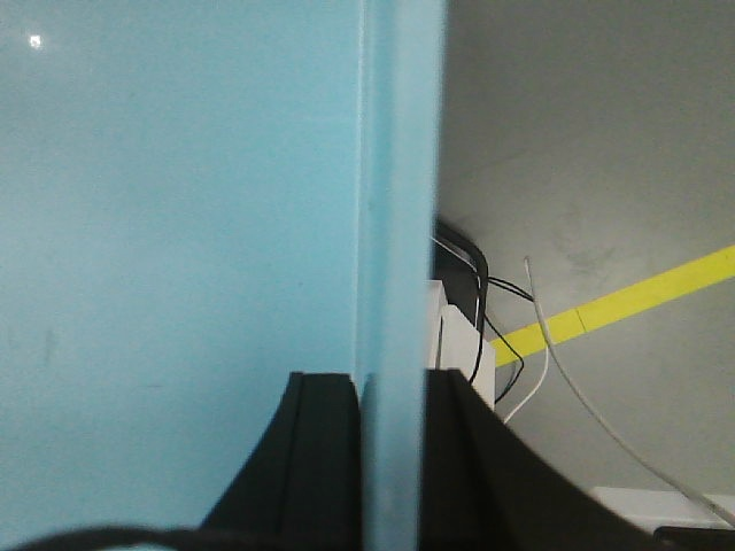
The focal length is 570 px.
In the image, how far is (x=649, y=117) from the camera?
0.96 meters

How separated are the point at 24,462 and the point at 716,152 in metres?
1.09

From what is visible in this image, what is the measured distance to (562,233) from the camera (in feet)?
3.17

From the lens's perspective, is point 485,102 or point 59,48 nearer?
point 59,48

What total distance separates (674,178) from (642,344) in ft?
0.96

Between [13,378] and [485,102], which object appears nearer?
[13,378]

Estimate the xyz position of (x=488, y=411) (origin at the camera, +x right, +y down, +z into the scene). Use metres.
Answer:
(0.020, 0.026, 0.093)

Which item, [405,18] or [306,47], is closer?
[405,18]

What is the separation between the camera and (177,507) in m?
0.19

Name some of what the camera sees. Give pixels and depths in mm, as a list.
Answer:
- grey floor [597, 138]: 955 mm

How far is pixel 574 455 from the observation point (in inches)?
41.75

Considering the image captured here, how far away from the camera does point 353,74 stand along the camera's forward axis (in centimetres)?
18.9

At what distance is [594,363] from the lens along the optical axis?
999 millimetres

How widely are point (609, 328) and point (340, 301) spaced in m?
0.92

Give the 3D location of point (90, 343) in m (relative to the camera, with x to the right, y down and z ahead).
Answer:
(-0.087, 0.028, 0.179)

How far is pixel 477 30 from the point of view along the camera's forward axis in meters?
1.01

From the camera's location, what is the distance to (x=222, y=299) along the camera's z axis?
17.7 cm

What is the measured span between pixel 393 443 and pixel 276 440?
0.02 metres
